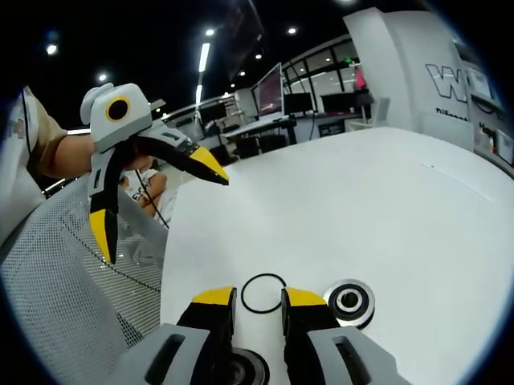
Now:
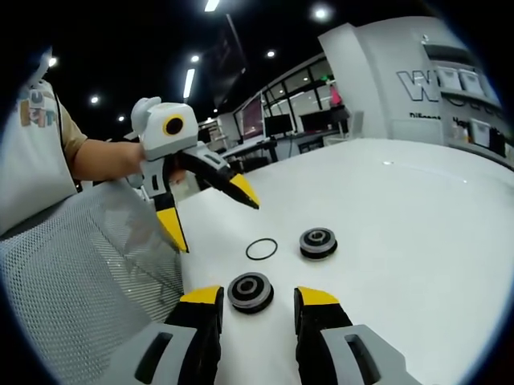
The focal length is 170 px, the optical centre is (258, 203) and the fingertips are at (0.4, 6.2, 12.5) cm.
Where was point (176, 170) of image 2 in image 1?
[137, 157]
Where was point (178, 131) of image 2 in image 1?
[124, 115]
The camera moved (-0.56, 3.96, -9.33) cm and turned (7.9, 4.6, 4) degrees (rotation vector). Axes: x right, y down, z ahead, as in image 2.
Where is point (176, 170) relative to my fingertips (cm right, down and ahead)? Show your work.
In image 1: (137, 157)
Lens distortion: too large to triangulate
Depth ≈ 23.3 cm
Right of the camera ≈ -12.5 cm
Down from the camera ≈ -5.1 cm
Offset = (right, down, depth) - fingertips = (-12.5, -5.1, 23.3) - (0.4, 6.2, 12.5) = (-12.9, -11.3, 10.8) cm
If I closed now, would that point be between the fingertips? no
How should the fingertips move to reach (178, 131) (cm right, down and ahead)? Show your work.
In image 1: (124, 115)
Lens distortion: too large to triangulate
Depth ≈ 18.1 cm
Right of the camera ≈ -10.0 cm
Down from the camera ≈ -9.0 cm
Offset = (right, down, depth) - fingertips = (-10.0, -9.0, 18.1) - (0.4, 6.2, 12.5) = (-10.4, -15.2, 5.6) cm
If I closed now, would that point be between the fingertips? no
